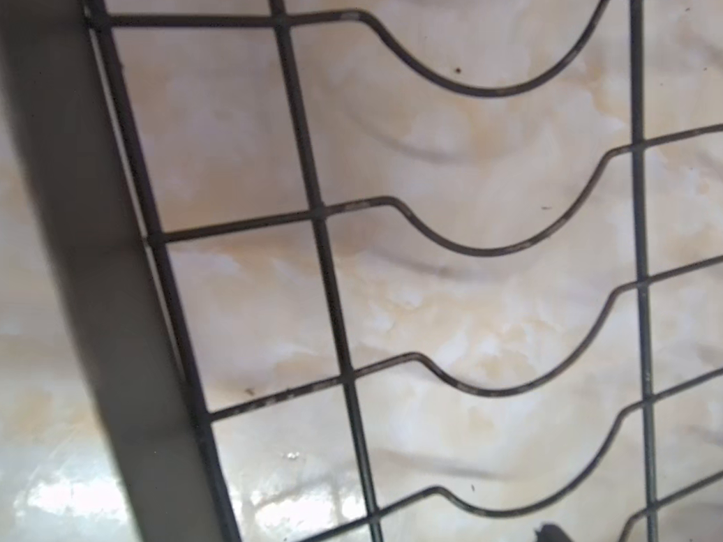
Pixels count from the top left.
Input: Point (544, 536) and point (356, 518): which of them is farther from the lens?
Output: point (356, 518)
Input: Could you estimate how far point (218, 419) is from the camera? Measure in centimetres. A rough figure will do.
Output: 13
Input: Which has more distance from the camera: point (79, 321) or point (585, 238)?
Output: point (585, 238)
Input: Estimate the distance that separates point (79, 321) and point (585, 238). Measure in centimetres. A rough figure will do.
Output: 15
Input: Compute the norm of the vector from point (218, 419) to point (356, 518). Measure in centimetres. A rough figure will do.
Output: 6
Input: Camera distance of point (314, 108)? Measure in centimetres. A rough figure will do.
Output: 12
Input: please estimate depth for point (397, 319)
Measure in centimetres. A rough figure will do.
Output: 14
